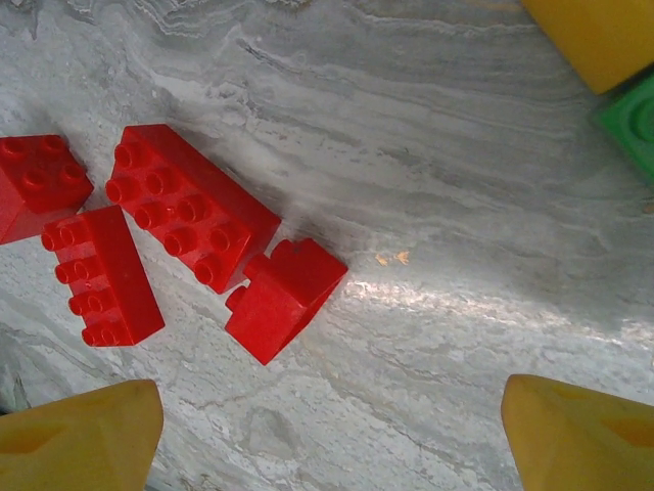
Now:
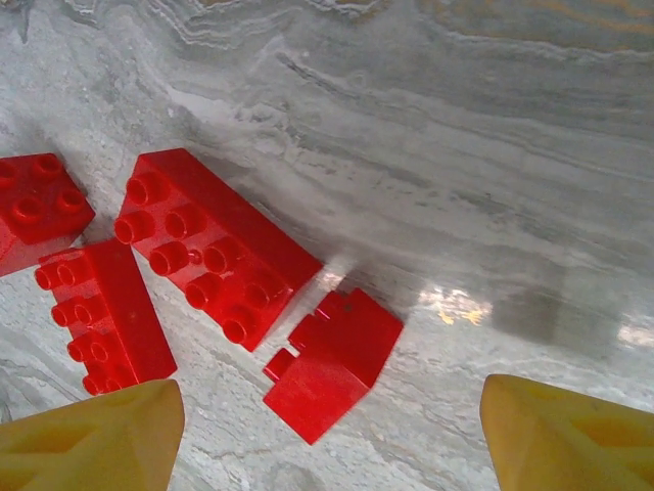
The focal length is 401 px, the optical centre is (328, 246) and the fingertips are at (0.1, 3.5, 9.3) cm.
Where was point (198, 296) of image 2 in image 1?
[174, 245]
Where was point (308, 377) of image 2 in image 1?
[257, 304]
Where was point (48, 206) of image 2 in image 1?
[52, 177]
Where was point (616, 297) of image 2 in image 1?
[510, 230]
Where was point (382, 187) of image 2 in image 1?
[324, 148]
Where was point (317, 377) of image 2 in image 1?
[265, 303]
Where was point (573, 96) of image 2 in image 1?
[463, 63]
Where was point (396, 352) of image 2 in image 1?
[344, 294]
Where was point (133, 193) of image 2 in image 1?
[120, 159]
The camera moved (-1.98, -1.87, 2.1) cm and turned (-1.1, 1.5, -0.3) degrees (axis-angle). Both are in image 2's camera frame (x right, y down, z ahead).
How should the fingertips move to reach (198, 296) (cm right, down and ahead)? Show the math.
Match in image 1: (174, 245)
Lens distortion: small
Without the rotation = (174, 245) rotated by (1.1, -1.5, 0.3) degrees = (162, 236)
Shift in y = 236 - 296 = -60 px
Pixels from centre = 236 - 246 = -10 px
Depth = (focal length * move down - pixels from centre * move ahead) / shift = (401 * (-1.87) - (-10) * 2.1) / (-60) = (-749.87 - (-21)) / (-60) = -728.87 / (-60) = 12.1 cm
Right of the camera = (x - centre x) * depth / focal length = (198 - 328) * 12.1 / 401 = -3.9 cm
Down from the camera = (y - centre y) * depth / focal length = (296 - 246) * 12.1 / 401 = 1.5 cm
From the fingertips = (right, down, depth) - fingertips = (-3.9, 1.5, 12.1) - (0.1, 3.5, 9.3) = (-4.0, -2.0, 2.8) cm
Between the fingers? no
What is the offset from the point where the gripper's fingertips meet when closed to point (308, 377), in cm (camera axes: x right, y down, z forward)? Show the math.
Match in image 1: (257, 304)
Lens distortion: small
Without the rotation = (257, 304) rotated by (1.1, -1.5, 0.3) degrees = (246, 296)
Shift in y = 296 - 377 = -81 px
Pixels from centre = 296 - 246 = 50 px
Depth = (focal length * move down - pixels from centre * move ahead) / shift = (401 * (-1.87) - 50 * 2.1) / (-81) = (-749.87 - 105) / (-81) = -854.87 / (-81) = 10.6 cm
Right of the camera = (x - centre x) * depth / focal length = (308 - 328) * 10.6 / 401 = -0.5 cm
Down from the camera = (y - centre y) * depth / focal length = (377 - 246) * 10.6 / 401 = 3.5 cm
From the fingertips = (right, down, depth) - fingertips = (-0.5, 3.5, 10.6) - (0.1, 3.5, 9.3) = (-0.6, 0.0, 1.3) cm
Between the fingers? maybe
